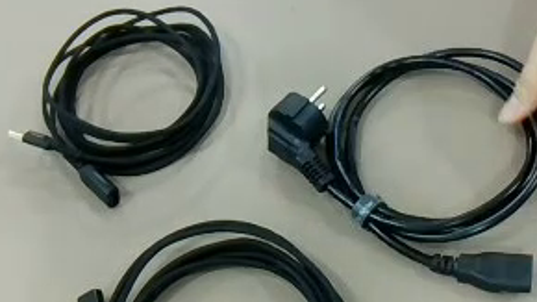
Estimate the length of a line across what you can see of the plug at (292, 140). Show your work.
Physical size ≈ 3.6 cm
Edge pixels: (267, 143), (322, 138)
Apparent size = sqrt((322 - 267)^2 + (143 - 138)^2) = 55 px
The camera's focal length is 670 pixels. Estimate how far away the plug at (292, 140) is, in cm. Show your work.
Distance from the camera = focal length * physical size / apparent size = 670 * 3.6 / 55 = 43.9 cm
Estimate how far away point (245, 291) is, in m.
0.405
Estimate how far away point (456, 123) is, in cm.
45.2
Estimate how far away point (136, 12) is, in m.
0.499
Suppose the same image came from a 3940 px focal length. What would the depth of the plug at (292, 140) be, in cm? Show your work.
Distance from the camera = focal length * physical size / apparent size = 3940 * 3.6 / 55 = 257.9 cm
